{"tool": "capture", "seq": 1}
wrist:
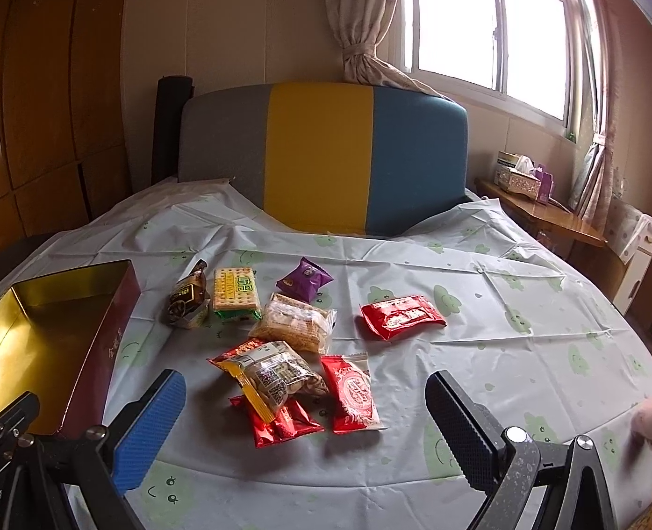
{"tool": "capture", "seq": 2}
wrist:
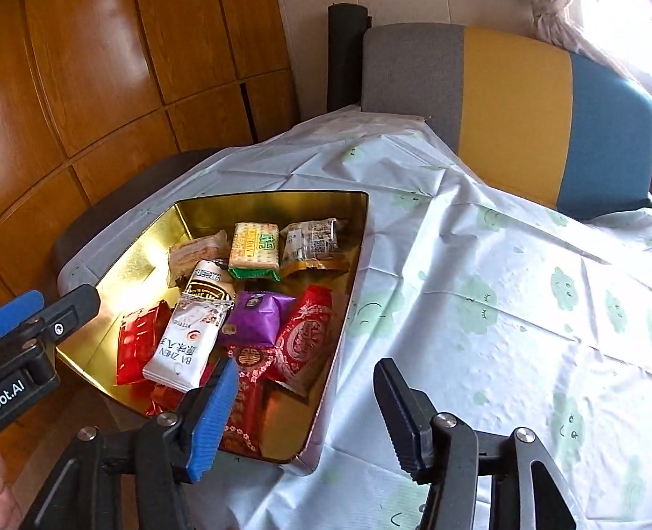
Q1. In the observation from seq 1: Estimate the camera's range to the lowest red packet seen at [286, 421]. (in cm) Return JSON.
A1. {"value_cm": 19.1}

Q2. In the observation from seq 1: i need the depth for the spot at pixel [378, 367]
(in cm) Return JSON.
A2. {"value_cm": 27.8}

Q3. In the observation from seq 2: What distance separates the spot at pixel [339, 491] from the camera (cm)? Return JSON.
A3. {"value_cm": 14.1}

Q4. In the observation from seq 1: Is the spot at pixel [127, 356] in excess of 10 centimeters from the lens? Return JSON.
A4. {"value": true}

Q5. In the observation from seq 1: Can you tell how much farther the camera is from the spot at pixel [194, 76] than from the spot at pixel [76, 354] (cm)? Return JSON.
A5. {"value_cm": 81.6}

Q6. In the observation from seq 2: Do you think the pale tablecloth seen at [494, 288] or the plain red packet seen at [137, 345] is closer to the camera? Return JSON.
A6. {"value": "plain red packet"}

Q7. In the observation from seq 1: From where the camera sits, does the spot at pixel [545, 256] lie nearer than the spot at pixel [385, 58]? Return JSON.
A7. {"value": true}

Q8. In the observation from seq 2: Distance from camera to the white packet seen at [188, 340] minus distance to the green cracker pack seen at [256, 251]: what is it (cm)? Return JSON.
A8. {"value_cm": -9.3}

